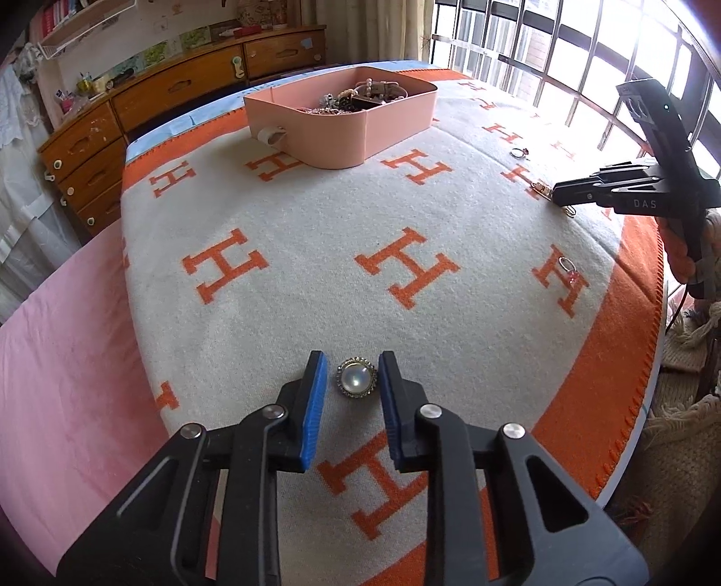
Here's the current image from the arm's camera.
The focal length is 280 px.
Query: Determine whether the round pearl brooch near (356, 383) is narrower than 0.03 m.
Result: Yes
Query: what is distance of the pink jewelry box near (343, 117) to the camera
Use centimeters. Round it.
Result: It's 17 cm away.
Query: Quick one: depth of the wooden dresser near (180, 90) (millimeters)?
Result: The depth is 639 mm.
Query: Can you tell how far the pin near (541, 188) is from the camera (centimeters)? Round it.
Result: Around 21 cm.
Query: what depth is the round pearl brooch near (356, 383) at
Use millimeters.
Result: Somewhere near 121 mm.
